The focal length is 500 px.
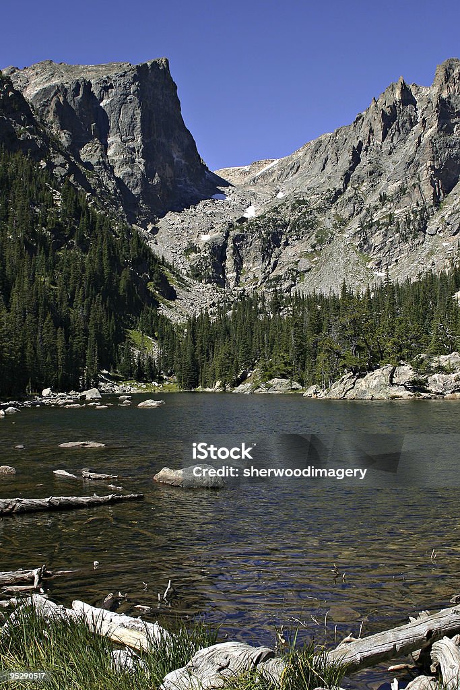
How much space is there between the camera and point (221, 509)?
23.9m

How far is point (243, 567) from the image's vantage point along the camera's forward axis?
16.2 m

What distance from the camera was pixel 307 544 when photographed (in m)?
18.5

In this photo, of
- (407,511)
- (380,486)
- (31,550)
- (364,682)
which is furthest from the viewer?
(380,486)

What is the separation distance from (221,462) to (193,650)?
30.6 metres

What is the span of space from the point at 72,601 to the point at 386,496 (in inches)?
699

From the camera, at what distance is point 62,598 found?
13.6 metres

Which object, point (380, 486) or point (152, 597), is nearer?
point (152, 597)

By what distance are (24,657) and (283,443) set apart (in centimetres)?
3959

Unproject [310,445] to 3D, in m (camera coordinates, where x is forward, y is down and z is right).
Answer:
(45.41, 9.13, 7.31)

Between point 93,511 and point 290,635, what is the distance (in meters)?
14.2

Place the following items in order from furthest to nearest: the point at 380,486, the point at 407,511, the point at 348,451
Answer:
the point at 348,451 > the point at 380,486 > the point at 407,511

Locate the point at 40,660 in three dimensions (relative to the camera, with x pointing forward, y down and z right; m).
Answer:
(7.52, 4.77, -2.86)

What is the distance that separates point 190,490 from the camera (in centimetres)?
2777

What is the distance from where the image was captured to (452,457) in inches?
1446

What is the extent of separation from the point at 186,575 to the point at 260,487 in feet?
43.7

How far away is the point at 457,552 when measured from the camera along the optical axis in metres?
17.2

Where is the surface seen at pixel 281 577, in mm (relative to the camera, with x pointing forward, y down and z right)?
(15383, 7174, 1603)

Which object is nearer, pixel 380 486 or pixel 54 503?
pixel 54 503

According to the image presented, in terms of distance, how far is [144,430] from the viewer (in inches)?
2256

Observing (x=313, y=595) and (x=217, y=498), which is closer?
(x=313, y=595)

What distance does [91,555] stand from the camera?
17.4m

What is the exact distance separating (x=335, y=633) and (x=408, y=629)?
2401 millimetres
